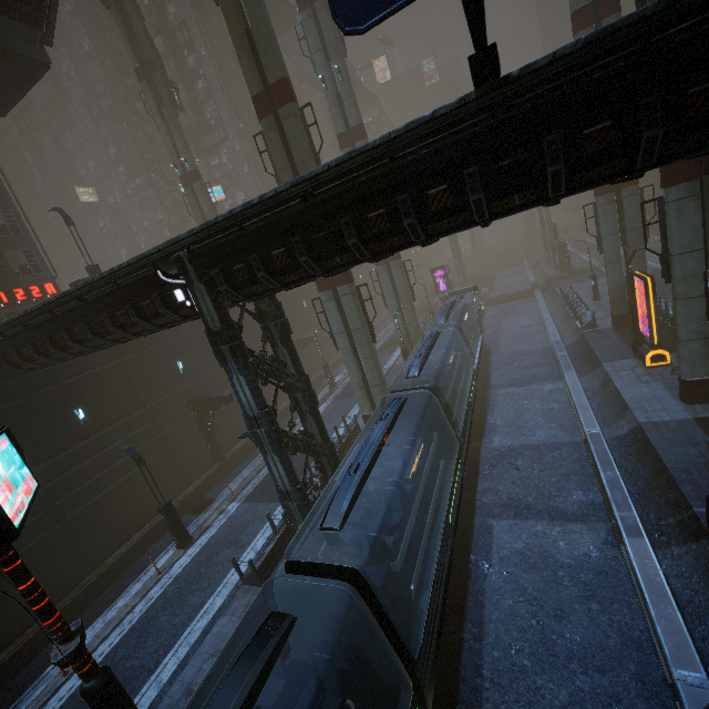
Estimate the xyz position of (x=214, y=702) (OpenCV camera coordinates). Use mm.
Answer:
(-1992, 4952, 5039)

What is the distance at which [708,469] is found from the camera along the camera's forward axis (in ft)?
39.6

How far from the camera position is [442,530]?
1088cm

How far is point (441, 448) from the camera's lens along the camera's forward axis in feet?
47.5

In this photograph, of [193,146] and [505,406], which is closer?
[505,406]

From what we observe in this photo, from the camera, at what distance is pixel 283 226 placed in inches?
325

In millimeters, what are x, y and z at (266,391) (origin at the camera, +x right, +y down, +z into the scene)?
(-7787, 3281, 31344)

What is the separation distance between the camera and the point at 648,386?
17.6 metres

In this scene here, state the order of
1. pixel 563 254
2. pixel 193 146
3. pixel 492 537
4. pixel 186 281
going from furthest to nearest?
pixel 193 146
pixel 563 254
pixel 492 537
pixel 186 281

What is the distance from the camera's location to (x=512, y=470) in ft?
54.5

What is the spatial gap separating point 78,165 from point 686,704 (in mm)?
87791

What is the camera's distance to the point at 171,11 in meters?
46.9

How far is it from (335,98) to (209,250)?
2318 cm

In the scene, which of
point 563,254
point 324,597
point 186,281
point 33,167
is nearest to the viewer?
point 324,597

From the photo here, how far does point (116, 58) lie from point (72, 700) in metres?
73.0

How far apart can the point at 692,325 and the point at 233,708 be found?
1898 cm

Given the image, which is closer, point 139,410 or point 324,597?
point 324,597

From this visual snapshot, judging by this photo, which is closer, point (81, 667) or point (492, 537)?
point (81, 667)

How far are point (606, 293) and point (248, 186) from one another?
47.2m

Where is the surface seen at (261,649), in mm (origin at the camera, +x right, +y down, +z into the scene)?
(-1467, 4681, 5621)

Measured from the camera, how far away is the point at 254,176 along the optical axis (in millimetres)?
51094

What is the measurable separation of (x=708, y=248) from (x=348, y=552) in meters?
17.4

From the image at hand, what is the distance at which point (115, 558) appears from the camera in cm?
1808
